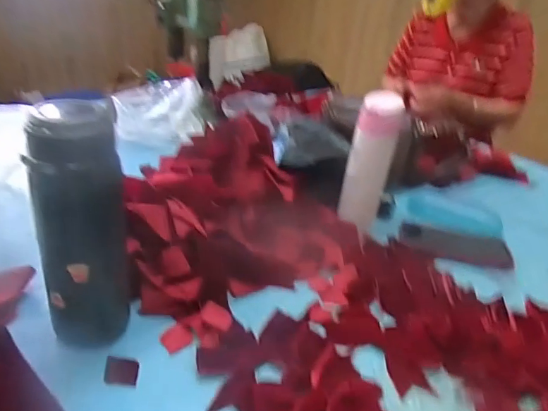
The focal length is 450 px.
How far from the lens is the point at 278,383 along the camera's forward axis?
44.6 cm

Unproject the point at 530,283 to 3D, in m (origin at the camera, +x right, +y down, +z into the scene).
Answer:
(0.364, 0.112, 0.660)

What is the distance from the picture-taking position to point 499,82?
1.34 m

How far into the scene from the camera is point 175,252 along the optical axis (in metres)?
0.51

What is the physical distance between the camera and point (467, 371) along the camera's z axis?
0.49 m

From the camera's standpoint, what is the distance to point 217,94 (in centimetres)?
113.5

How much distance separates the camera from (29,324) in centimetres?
47.1

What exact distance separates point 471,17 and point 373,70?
1.21 m

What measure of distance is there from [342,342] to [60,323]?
0.31 m

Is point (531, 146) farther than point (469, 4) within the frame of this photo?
Yes

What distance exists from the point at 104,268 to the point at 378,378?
306 millimetres

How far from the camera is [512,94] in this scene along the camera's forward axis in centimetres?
134.4

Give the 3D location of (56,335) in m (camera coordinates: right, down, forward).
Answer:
(-0.231, 0.139, 0.461)

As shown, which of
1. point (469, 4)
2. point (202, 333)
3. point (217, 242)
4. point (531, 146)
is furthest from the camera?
point (531, 146)

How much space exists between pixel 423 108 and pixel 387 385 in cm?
100.5

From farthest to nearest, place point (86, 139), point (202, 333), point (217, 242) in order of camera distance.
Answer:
point (217, 242)
point (202, 333)
point (86, 139)

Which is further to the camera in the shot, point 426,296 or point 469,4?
point 469,4

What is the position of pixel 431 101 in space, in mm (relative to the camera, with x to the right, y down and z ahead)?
(449, -300, 1310)

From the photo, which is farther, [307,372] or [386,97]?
[386,97]

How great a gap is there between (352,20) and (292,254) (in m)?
2.15

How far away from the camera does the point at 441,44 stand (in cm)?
138.1

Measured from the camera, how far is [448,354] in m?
0.51

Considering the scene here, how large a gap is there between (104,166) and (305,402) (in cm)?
29.0
